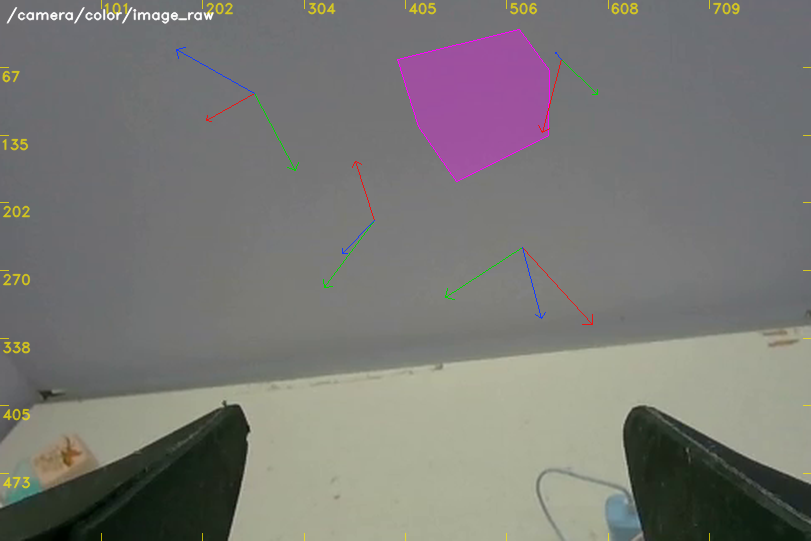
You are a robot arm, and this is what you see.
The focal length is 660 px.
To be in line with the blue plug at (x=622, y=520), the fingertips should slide 143 mm right.
